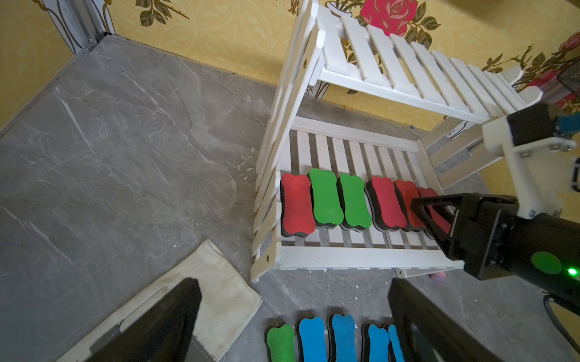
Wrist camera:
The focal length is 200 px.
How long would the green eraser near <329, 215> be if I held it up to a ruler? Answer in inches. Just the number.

3

